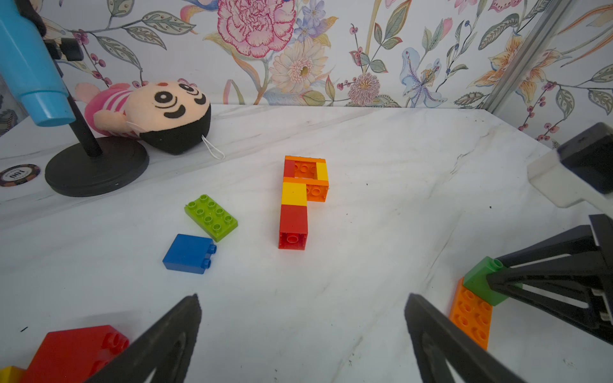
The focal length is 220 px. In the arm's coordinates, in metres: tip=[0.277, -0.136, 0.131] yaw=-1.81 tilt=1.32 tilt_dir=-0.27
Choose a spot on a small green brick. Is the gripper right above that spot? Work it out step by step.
Small green brick: at (481, 282)
Where the gripper would land: (284, 371)
Gap right in the picture ~ 0.191 m
Gap up in the picture ~ 0.064 m
Picture right, in the arm's axes = (cos(yaw), sin(yaw)) = (cos(-1.81), sin(-1.81)) = (-0.237, -0.972)
Picture up, in the arm's axes = (-sin(yaw), cos(yaw)) = (0.972, -0.237)
Move = gap right * picture right + gap up * picture up = 0.191 * (-0.237, -0.972) + 0.064 * (0.972, -0.237) = (0.017, -0.201) m
Goal = tip + move = (0.277, -0.136) + (0.017, -0.201) = (0.294, -0.337) m
Length of the move = sqrt(0.017**2 + (-0.201)**2) = 0.202 m
Lined up (within 0.02 m)? 0.202 >= 0.02, so no
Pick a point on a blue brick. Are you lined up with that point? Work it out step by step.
Blue brick: at (189, 254)
Where the gripper would land: (284, 371)
Gap right in the picture ~ -0.104 m
Gap up in the picture ~ 0.084 m
Picture right, in the arm's axes = (cos(yaw), sin(yaw)) = (cos(-1.81), sin(-1.81)) = (-0.237, -0.972)
Picture up, in the arm's axes = (-sin(yaw), cos(yaw)) = (0.972, -0.237)
Move = gap right * picture right + gap up * picture up = -0.104 * (-0.237, -0.972) + 0.084 * (0.972, -0.237) = (0.106, 0.081) m
Goal = tip + move = (0.277, -0.136) + (0.106, 0.081) = (0.383, -0.055) m
Length of the move = sqrt(0.106**2 + 0.081**2) = 0.133 m
Lined up (within 0.02 m)? 0.133 >= 0.02, so no
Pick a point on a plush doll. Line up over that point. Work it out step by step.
Plush doll: at (160, 112)
Where the gripper would land: (284, 371)
Gap right in the picture ~ -0.188 m
Gap up in the picture ~ 0.239 m
Picture right, in the arm's axes = (cos(yaw), sin(yaw)) = (cos(-1.81), sin(-1.81)) = (-0.237, -0.972)
Picture up, in the arm's axes = (-sin(yaw), cos(yaw)) = (0.972, -0.237)
Move = gap right * picture right + gap up * picture up = -0.188 * (-0.237, -0.972) + 0.239 * (0.972, -0.237) = (0.277, 0.126) m
Goal = tip + move = (0.277, -0.136) + (0.277, 0.126) = (0.554, -0.010) m
Length of the move = sqrt(0.277**2 + 0.126**2) = 0.304 m
Lined up already (within 0.02 m)? 0.304 >= 0.02, so no
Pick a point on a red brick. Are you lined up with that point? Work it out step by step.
Red brick: at (76, 351)
Where the gripper would land: (284, 371)
Gap right in the picture ~ -0.146 m
Gap up in the picture ~ 0.003 m
Picture right, in the arm's axes = (cos(yaw), sin(yaw)) = (cos(-1.81), sin(-1.81)) = (-0.237, -0.972)
Picture up, in the arm's axes = (-sin(yaw), cos(yaw)) = (0.972, -0.237)
Move = gap right * picture right + gap up * picture up = -0.146 * (-0.237, -0.972) + 0.003 * (0.972, -0.237) = (0.038, 0.141) m
Goal = tip + move = (0.277, -0.136) + (0.038, 0.141) = (0.315, 0.005) m
Length of the move = sqrt(0.038**2 + 0.141**2) = 0.146 m
Lined up (within 0.02 m)? 0.146 >= 0.02, so no
